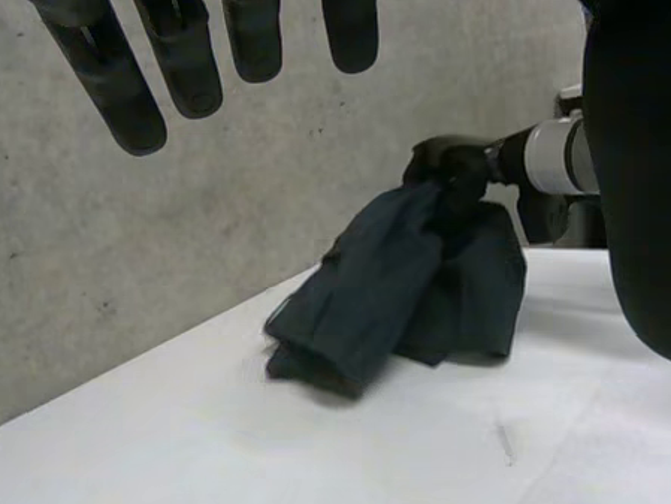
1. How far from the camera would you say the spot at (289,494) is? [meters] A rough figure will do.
Approx. 0.40 m
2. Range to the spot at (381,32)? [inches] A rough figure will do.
Approx. 43 in
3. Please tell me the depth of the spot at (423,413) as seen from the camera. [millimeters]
Approx. 465 mm
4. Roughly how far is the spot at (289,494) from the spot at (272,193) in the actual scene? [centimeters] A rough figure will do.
Approx. 57 cm
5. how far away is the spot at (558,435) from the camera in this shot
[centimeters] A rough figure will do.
Approx. 40 cm
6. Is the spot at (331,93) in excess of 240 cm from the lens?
Nope
